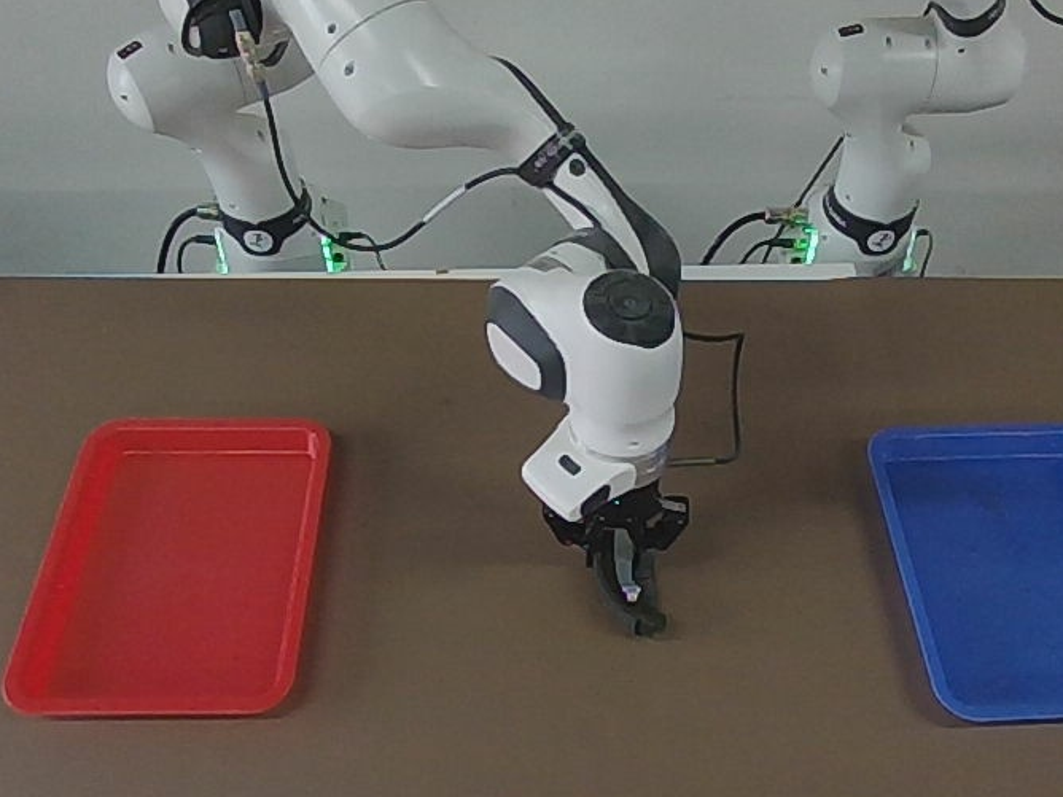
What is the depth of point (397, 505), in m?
1.043
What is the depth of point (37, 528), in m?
1.009
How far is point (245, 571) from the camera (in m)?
0.991
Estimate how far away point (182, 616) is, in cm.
96.0
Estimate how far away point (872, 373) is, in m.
1.163
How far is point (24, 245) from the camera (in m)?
1.947
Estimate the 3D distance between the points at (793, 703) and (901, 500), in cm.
26.4
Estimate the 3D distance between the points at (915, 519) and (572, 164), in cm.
52.7
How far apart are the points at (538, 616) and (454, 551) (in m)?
0.117
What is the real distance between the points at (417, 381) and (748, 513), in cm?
41.1
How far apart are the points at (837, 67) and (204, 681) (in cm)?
95.0
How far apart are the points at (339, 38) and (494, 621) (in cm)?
53.8
